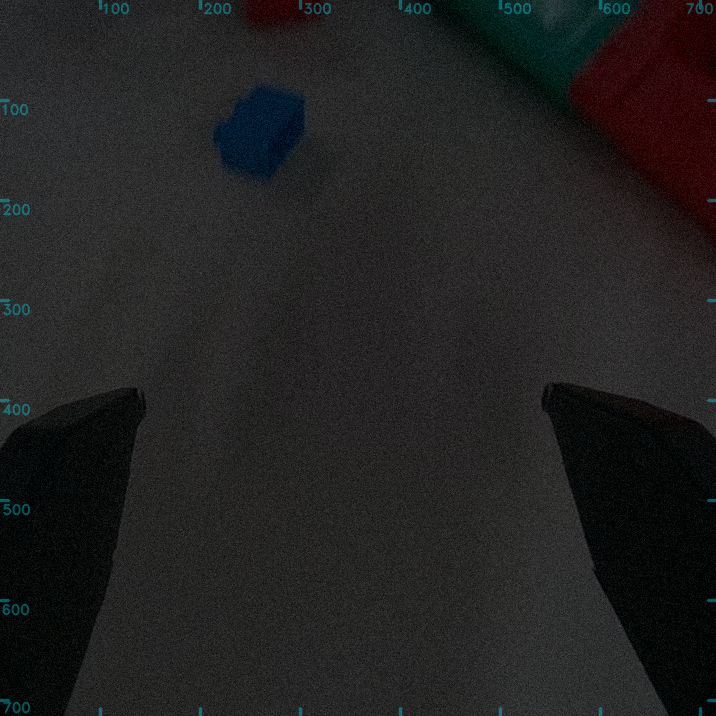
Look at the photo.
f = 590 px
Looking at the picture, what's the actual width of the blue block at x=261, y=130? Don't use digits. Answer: Twenty-four millimetres.
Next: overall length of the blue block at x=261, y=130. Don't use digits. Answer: Thirty-four millimetres.
